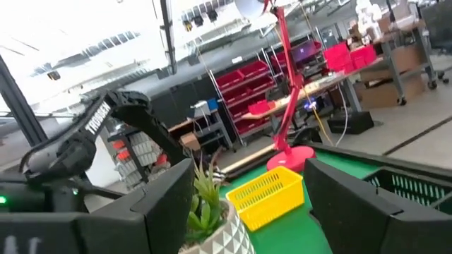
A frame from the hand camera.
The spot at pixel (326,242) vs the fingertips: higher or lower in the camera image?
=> lower
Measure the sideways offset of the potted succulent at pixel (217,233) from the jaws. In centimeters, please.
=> left by 2.2
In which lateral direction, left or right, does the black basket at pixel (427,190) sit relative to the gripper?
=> right
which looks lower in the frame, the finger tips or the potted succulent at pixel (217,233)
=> the potted succulent at pixel (217,233)
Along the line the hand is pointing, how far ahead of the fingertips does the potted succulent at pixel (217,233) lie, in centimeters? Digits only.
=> 11.5
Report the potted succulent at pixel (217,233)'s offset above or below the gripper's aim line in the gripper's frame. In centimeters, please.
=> down by 15.9
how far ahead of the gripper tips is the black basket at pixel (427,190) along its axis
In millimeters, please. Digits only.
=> 168
